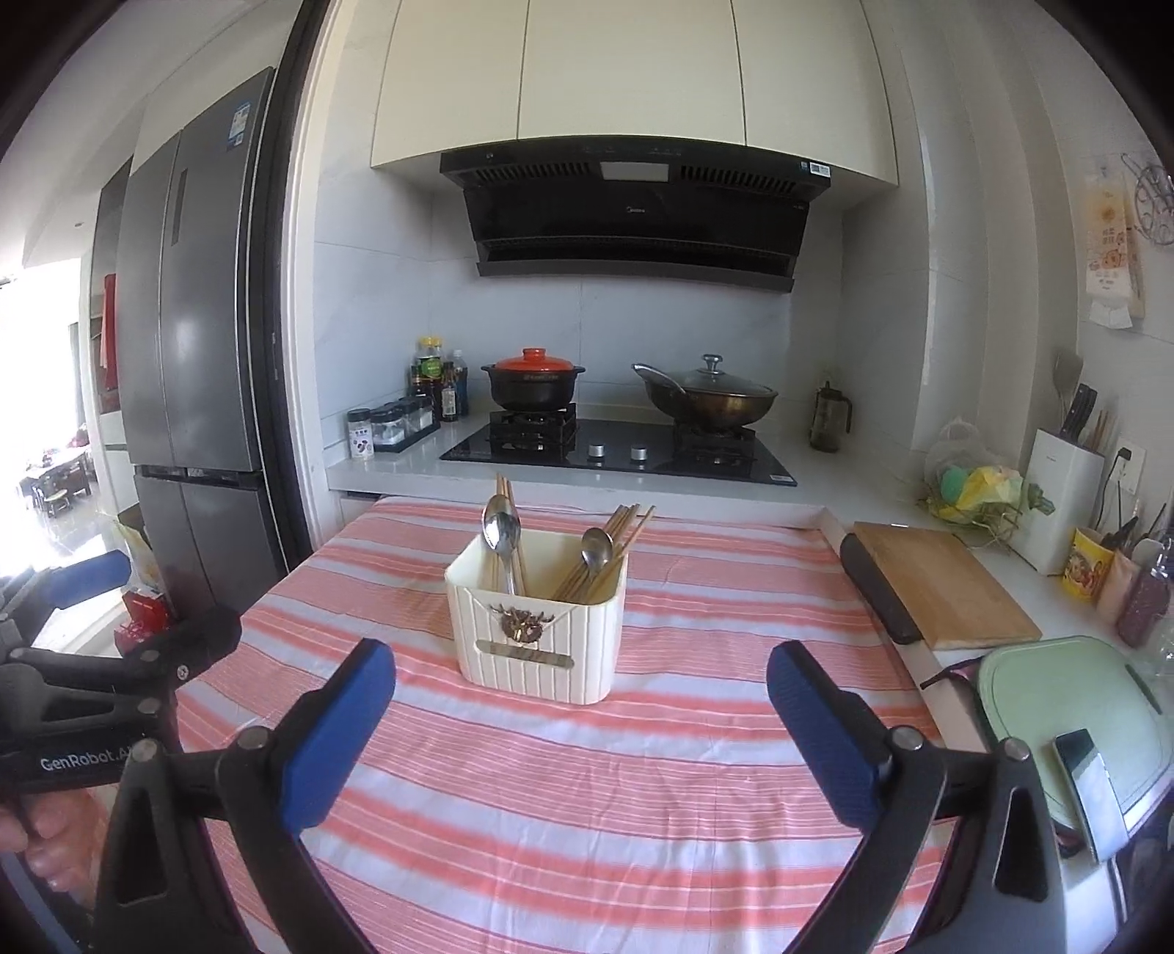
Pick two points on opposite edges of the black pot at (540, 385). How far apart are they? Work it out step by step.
Real size ≈ 20.0 cm
Edge pixels: (490, 380), (575, 380)
Apparent size = 575 - 490 = 85 px
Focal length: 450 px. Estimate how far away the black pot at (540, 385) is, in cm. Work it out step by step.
Depth = focal length * real size / apparent size = 450 * 20.0 / 85 = 105.9 cm
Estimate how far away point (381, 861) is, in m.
0.236
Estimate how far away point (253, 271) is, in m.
0.647
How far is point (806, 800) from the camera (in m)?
0.290
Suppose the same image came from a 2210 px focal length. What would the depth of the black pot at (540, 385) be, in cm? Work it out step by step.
Depth = focal length * real size / apparent size = 2210 * 20.0 / 85 = 520.0 cm
